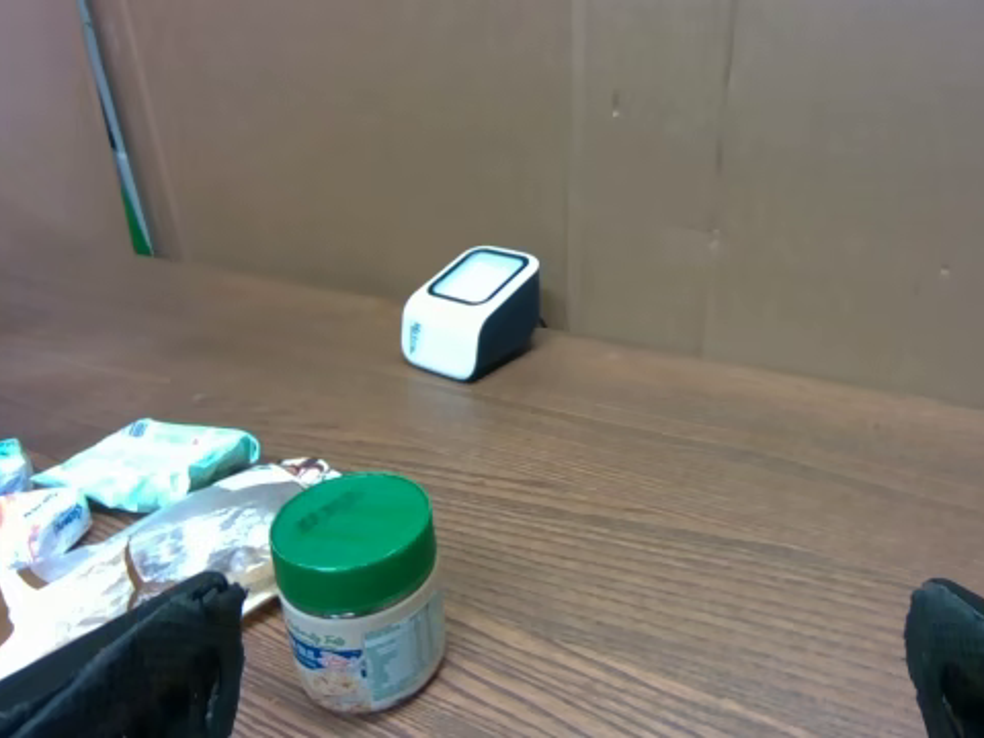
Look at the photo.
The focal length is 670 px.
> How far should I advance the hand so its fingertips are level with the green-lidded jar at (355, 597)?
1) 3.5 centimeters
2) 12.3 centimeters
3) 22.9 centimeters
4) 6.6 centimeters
2
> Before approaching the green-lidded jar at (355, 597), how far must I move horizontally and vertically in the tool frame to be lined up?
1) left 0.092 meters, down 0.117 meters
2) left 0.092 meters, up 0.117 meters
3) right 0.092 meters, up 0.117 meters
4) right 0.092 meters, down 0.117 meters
1
